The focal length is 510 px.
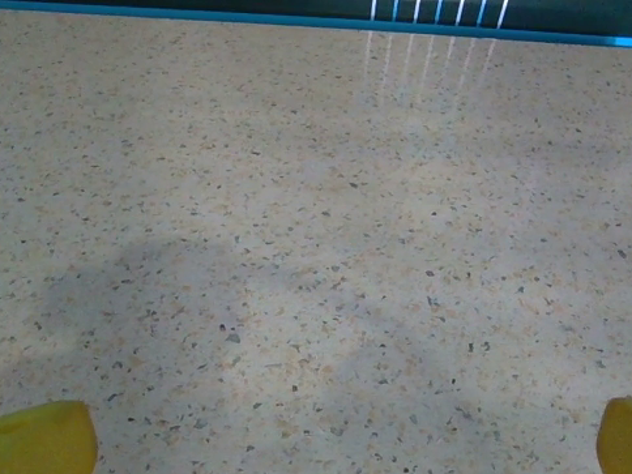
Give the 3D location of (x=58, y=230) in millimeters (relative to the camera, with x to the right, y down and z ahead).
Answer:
(-118, -3, 238)

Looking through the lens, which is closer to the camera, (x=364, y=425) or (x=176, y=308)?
(x=364, y=425)

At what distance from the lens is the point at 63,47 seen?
35.6cm

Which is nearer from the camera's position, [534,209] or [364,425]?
[364,425]

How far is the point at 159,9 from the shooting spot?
0.42 m

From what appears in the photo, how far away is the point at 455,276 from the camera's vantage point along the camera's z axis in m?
0.23

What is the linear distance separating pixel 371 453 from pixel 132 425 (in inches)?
3.25

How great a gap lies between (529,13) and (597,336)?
32.6 centimetres

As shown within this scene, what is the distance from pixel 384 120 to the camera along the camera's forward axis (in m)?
0.31

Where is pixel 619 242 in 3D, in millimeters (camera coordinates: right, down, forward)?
(152, 3, 248)

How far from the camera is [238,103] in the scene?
0.32 meters

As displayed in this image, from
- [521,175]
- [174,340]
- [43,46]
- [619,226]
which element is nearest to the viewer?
[174,340]

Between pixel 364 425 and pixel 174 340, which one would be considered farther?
pixel 174 340

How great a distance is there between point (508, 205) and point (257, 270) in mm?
136

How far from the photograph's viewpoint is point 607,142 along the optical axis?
1.014 feet

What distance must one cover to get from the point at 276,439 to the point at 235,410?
0.02 m

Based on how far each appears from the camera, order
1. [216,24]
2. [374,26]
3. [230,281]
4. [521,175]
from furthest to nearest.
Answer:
[374,26] → [216,24] → [521,175] → [230,281]

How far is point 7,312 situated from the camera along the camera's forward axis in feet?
0.68

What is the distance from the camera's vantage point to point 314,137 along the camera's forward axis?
11.68 inches

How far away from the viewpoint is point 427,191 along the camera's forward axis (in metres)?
0.27

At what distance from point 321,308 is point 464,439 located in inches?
2.93

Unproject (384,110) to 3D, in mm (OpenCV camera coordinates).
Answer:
(43, -80, 321)

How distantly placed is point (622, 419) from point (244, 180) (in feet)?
0.70
